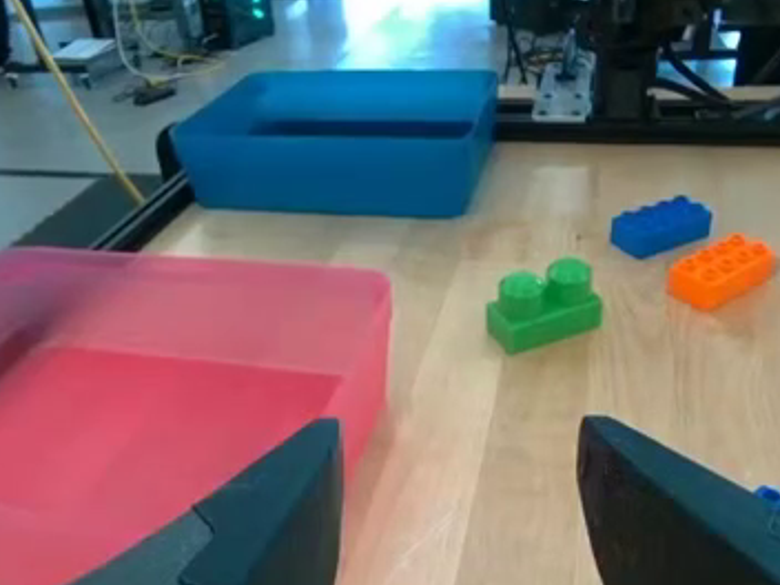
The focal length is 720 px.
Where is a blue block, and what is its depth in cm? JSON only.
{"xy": [663, 227], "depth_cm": 49.6}
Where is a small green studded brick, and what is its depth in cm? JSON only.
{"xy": [546, 311], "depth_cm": 42.3}
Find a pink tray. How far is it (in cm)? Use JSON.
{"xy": [87, 384], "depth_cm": 43.2}
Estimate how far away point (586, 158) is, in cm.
65.7
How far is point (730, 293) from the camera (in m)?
0.45
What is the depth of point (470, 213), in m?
0.58
